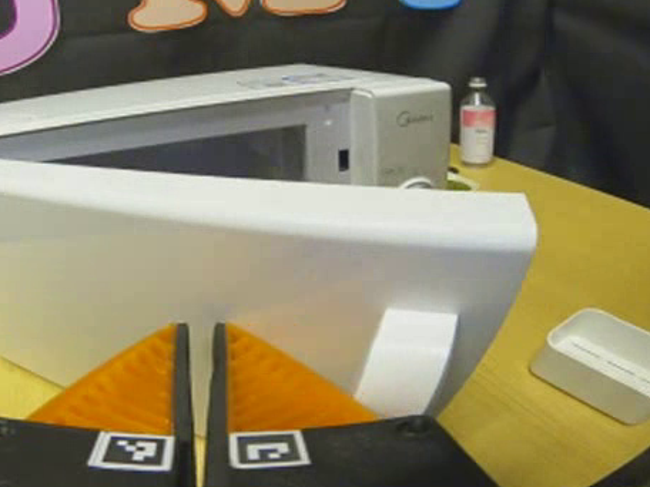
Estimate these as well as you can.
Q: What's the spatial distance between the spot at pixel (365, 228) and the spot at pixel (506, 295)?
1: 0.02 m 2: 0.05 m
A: 2
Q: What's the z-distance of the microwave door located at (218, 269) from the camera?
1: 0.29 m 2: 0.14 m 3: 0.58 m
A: 2
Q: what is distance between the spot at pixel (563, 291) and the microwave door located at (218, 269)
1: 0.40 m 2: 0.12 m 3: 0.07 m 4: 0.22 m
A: 1
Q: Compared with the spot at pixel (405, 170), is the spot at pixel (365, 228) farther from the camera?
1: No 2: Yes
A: 1
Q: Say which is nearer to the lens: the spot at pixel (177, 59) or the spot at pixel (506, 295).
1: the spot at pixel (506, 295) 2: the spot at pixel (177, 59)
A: 1
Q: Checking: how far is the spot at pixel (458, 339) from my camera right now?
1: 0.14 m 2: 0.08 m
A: 1
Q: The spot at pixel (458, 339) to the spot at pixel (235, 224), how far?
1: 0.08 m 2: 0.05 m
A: 1
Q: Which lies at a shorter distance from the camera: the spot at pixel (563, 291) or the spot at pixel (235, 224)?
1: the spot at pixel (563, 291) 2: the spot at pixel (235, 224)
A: 2
